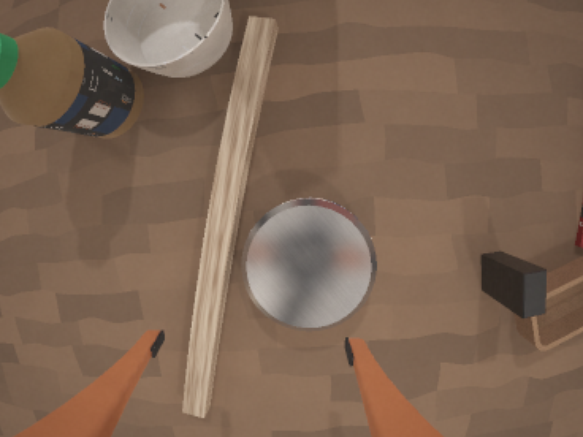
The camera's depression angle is 84 deg.
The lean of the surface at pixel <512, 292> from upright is 0 deg.
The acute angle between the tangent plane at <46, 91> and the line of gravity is 31 deg.
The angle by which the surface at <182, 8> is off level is 0 deg.
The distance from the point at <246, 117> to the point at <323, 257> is 4.1 inches.
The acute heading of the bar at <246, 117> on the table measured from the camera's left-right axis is 79 deg.
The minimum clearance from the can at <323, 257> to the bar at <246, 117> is 0.5 inches.
